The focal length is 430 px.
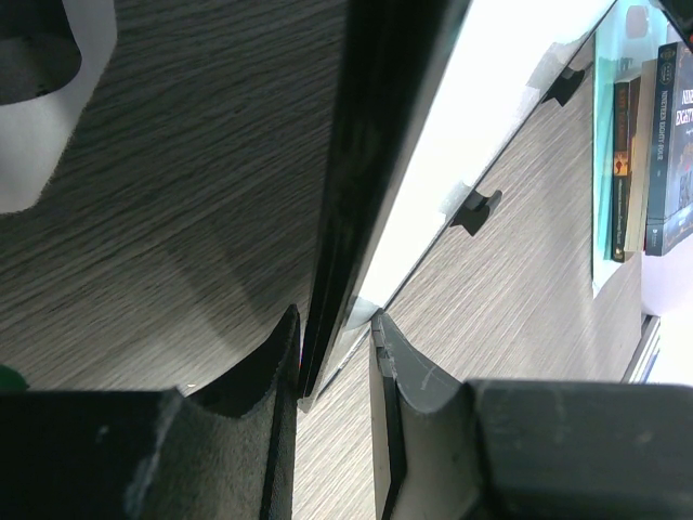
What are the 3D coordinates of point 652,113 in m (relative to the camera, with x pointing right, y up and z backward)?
(0.308, 0.151, -0.424)

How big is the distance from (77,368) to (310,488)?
127 mm

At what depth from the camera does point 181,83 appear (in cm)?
14.0

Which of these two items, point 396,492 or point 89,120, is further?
point 89,120

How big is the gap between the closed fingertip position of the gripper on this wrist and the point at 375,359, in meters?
0.047

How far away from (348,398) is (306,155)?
12.1 cm

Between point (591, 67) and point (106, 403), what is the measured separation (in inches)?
17.88

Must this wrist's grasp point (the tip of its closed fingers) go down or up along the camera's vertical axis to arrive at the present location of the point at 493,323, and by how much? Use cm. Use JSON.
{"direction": "down", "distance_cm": 2.7}

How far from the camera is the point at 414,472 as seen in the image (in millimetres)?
63

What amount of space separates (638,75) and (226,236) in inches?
18.05

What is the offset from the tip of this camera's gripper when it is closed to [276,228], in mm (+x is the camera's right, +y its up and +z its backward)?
(-26, 32, -24)

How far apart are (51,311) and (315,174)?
10.8 cm

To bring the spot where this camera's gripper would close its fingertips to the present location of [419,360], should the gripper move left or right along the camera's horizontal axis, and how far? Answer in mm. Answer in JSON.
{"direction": "right", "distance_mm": 20}

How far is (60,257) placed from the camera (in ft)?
0.406

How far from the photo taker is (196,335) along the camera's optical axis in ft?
0.512

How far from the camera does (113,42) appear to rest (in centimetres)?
9.5

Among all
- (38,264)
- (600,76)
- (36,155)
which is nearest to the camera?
(36,155)

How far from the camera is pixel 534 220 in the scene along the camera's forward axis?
0.335 m

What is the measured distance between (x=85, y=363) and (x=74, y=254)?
0.114 feet

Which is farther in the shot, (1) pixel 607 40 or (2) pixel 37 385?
(1) pixel 607 40

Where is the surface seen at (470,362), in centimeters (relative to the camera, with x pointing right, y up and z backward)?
(8.6, -7.0, -29.7)

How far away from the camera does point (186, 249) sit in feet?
0.490

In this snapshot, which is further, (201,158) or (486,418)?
(201,158)

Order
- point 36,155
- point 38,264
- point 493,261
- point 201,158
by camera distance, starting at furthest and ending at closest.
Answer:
point 493,261 > point 201,158 > point 38,264 > point 36,155

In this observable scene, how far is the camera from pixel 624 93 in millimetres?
416

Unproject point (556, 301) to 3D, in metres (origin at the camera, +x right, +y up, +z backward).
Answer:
(0.193, -0.036, -0.391)

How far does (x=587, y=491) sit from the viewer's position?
2.9 cm
